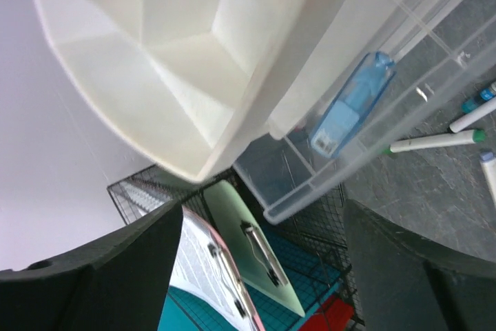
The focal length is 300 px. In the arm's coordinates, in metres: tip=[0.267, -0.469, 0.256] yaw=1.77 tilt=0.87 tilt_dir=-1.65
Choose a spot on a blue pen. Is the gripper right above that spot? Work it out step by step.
Blue pen: pixel (469, 107)
Where the gripper would land: (455, 80)
Error right in the image ≈ 0.021 m
Error up in the image ≈ -0.018 m
Image right, in the arm's axes = (cos(yaw), sin(yaw)) = (cos(1.77), sin(1.77)) = (-0.198, 0.980)
Image up, in the arm's axes = (-sin(yaw), cos(yaw)) = (-0.980, -0.198)
Move = error right × image right + error up × image up = 0.021 × (-0.198, 0.980) + (-0.018) × (-0.980, -0.198) = (0.013, 0.024) m
Target = tip + move = (0.267, -0.469) + (0.013, 0.024) = (0.280, -0.445) m
Length of the move = √(0.013² + 0.024²) = 0.027 m
Lined up (within 0.02 m)? 0.027 ≥ 0.02, so no
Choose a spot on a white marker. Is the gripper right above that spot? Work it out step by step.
White marker: pixel (490, 165)
Where the gripper would land: (455, 80)
Error right in the image ≈ 0.057 m
Error up in the image ≈ -0.065 m
Image right, in the arm's axes = (cos(yaw), sin(yaw)) = (cos(1.77), sin(1.77)) = (-0.198, 0.980)
Image up, in the arm's axes = (-sin(yaw), cos(yaw)) = (-0.980, -0.198)
Move = error right × image right + error up × image up = 0.057 × (-0.198, 0.980) + (-0.065) × (-0.980, -0.198) = (0.052, 0.069) m
Target = tip + move = (0.267, -0.469) + (0.052, 0.069) = (0.319, -0.400) m
Length of the move = √(0.052² + 0.069²) = 0.086 m
Lined up (within 0.02 m)? 0.086 ≥ 0.02, so no
